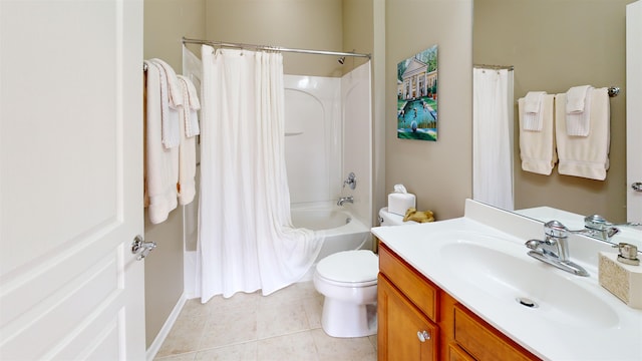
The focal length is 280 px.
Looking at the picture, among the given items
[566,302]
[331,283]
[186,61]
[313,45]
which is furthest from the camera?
[313,45]

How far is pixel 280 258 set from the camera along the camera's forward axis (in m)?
2.27

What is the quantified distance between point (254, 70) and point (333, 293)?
1.71 metres

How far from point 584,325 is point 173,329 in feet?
6.83

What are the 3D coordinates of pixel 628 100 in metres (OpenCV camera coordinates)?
(0.98, -0.25, 0.88)

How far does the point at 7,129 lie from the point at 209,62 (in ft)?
5.70

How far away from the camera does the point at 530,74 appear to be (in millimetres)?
1183

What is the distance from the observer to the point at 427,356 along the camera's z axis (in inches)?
37.1

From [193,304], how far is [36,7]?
2.05m

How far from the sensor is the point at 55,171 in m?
0.61

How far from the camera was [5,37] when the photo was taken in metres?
0.50

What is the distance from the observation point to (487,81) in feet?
4.67

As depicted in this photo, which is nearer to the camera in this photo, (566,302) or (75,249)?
(75,249)

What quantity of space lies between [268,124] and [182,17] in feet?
3.16

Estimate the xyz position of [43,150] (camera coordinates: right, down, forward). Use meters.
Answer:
(-0.58, -0.06, 0.58)

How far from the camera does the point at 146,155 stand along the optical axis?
1.28m

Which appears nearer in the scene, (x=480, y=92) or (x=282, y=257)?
(x=480, y=92)

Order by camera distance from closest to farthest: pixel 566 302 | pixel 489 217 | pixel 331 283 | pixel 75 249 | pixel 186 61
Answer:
1. pixel 75 249
2. pixel 566 302
3. pixel 489 217
4. pixel 331 283
5. pixel 186 61

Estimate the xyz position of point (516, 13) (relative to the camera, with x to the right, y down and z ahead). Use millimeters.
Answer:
(882, -755, 1248)

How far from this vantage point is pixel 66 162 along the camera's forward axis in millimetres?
648

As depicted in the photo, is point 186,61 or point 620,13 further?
point 186,61

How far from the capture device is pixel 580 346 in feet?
1.89

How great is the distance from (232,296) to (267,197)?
0.83 metres
